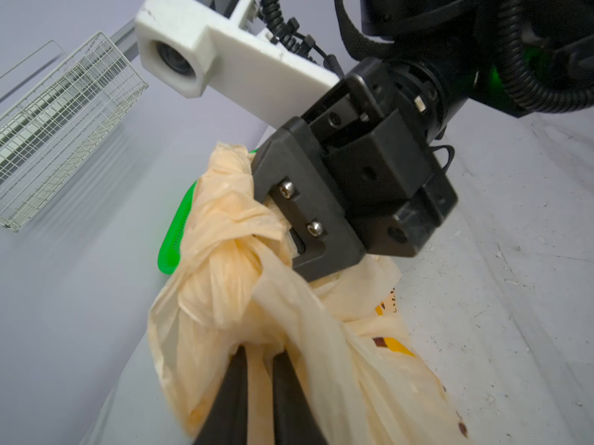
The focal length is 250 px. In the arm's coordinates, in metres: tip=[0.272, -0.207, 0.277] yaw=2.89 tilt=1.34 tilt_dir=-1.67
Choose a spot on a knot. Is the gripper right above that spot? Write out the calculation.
Knot: at (221, 269)
Where the gripper would land: (260, 364)
Gap right in the picture ≈ 0.007 m, ignoring height (the point only appears left of the landing spot because of the viewpoint)
Gap up in the picture ≈ 0.015 m
Picture right, in the arm's axes = (cos(yaw), sin(yaw)) = (cos(2.89), sin(2.89)) = (-0.969, 0.249)
Picture up, in the arm's axes = (-sin(yaw), cos(yaw)) = (-0.249, -0.969)
Move = gap right × picture right + gap up × picture up = 0.007 × (-0.969, 0.249) + 0.015 × (-0.249, -0.969) = (-0.011, -0.013) m
Goal = tip + move = (0.272, -0.207) + (-0.011, -0.013) = (0.261, -0.220) m
Distance to move = √((-0.011)² + (-0.013)²) = 0.017 m
Lined up (within 0.02 m)? 0.017 < 0.02, so yes
